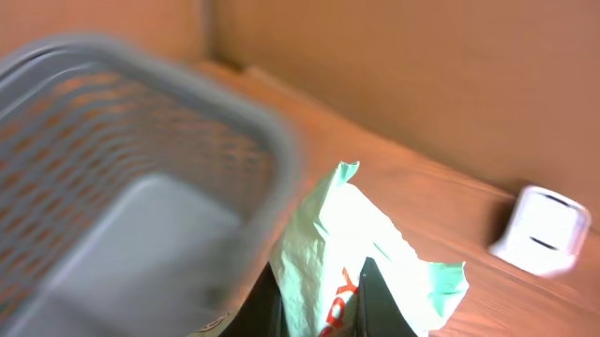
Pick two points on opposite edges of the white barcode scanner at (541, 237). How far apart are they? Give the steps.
Actual size ≈ 14.3 cm
Endpoints: (525, 271), (562, 195)
Apparent size = √((562 − 525)² + (271 − 195)²) = 85 px
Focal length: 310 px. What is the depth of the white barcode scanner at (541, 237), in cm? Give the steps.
Depth = focal length × actual size / apparent size = 310 × 14.3 / 85 = 52.2 cm
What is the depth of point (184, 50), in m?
0.679
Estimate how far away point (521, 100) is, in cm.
45.5
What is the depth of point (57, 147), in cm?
35.7
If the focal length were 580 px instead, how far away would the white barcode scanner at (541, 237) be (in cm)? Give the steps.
Depth = focal length × actual size / apparent size = 580 × 14.3 / 85 = 97.6 cm
